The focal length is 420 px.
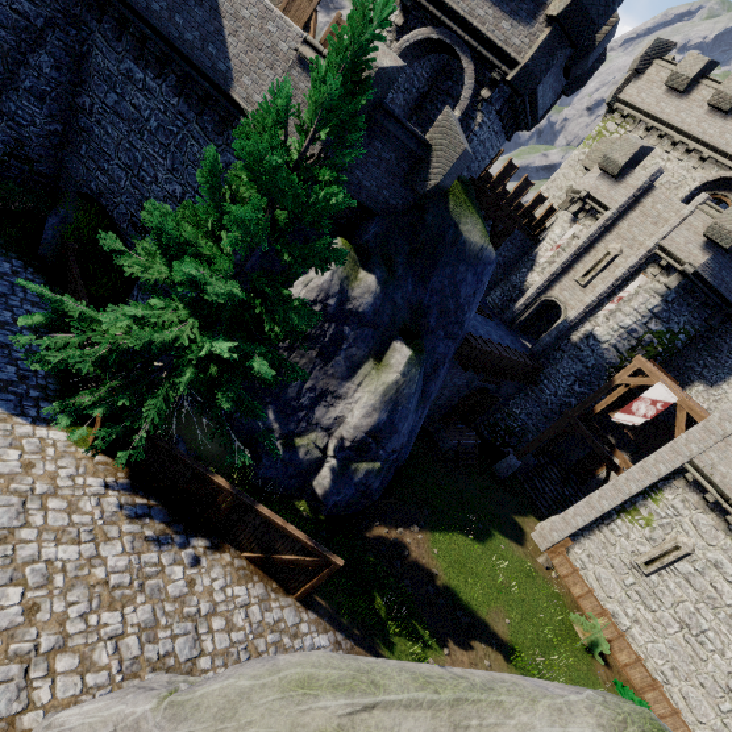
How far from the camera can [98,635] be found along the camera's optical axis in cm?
696

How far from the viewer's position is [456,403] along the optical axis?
2284cm

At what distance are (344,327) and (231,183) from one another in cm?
607

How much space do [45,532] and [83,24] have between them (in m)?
16.9

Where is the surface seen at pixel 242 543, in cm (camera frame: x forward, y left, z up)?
(1020, 298, -430)

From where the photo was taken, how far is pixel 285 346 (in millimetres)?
12978

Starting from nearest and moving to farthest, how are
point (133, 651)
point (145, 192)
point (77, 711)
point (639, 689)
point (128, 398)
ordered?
point (77, 711), point (133, 651), point (128, 398), point (145, 192), point (639, 689)

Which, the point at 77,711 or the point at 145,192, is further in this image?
the point at 145,192

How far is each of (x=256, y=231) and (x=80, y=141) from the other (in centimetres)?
1374

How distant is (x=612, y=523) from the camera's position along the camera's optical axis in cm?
2008

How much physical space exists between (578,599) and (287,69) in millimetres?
24878

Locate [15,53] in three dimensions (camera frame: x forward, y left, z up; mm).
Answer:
(14849, 12338, 10988)

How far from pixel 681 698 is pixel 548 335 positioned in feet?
57.4

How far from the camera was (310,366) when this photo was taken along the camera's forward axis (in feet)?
44.2

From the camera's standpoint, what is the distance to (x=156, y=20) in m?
13.0

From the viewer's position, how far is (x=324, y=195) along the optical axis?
7636mm

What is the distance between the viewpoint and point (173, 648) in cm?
772

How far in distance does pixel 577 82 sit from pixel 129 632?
74.4ft

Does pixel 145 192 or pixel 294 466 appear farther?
pixel 145 192

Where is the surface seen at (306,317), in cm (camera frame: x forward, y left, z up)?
(885, 126, 101)

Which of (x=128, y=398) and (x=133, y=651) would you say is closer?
(x=133, y=651)

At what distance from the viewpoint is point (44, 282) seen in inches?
544

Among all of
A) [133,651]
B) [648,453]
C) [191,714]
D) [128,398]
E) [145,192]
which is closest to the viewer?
[191,714]
